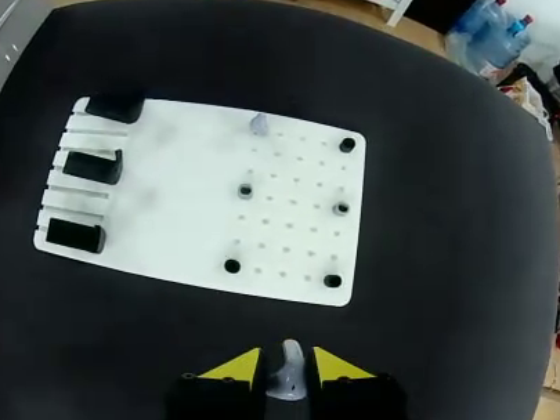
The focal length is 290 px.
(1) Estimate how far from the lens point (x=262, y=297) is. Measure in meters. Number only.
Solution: 0.227
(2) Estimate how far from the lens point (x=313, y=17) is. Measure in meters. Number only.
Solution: 0.307
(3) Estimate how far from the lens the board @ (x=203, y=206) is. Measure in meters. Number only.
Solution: 0.232
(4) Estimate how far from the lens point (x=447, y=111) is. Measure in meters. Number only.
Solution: 0.300
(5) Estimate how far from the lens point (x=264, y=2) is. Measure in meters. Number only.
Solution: 0.306
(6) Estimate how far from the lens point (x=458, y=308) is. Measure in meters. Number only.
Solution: 0.247
